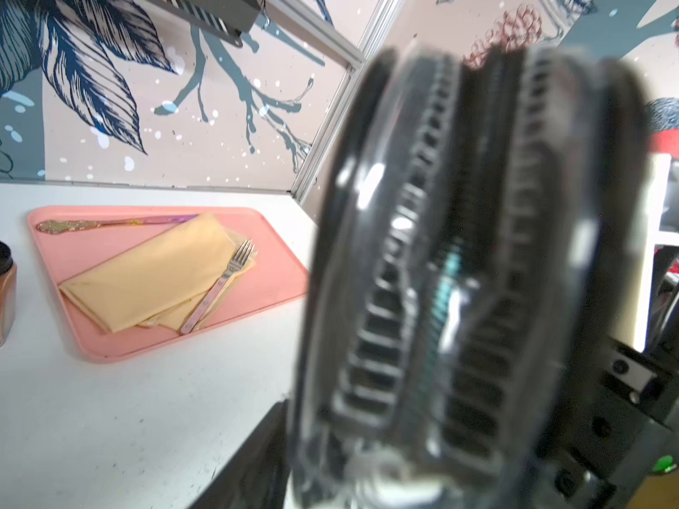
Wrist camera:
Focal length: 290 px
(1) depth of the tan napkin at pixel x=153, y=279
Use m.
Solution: ~0.43 m.
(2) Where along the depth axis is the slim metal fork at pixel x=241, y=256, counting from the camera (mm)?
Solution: ~561 mm.
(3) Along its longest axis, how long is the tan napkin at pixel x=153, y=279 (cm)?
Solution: ~24 cm.
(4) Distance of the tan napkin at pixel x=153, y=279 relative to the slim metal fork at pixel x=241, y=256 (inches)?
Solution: ~6 in.
